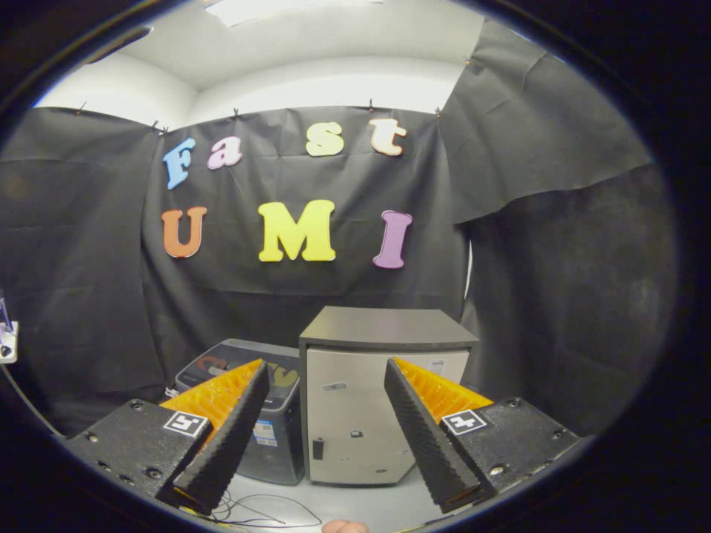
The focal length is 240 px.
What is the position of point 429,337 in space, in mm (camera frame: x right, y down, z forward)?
(166, 175, 483)

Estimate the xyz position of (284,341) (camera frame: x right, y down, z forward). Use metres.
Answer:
(-0.348, 0.436, 1.108)

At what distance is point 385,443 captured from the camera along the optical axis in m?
0.46

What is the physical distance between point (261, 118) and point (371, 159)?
2.518 ft

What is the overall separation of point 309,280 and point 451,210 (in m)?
0.77

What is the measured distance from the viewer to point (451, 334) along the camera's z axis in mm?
493

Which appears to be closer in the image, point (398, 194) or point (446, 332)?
point (446, 332)

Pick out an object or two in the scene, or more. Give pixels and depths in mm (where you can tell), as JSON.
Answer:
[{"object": "light grey cabinet", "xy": [366, 414], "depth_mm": 454}, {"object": "thin cable", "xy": [269, 511]}, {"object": "small dark grey washing machine", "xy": [273, 414], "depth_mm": 477}, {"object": "lid", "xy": [232, 363]}]

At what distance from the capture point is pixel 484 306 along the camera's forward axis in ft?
2.89

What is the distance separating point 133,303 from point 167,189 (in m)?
0.87

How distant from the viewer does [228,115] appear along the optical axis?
106.4 centimetres

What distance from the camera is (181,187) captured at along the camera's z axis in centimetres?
110.0

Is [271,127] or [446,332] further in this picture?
[271,127]

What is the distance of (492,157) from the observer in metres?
0.67

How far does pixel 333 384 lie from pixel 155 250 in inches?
53.78

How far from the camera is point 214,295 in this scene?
3.583 feet

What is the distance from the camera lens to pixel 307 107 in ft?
3.51
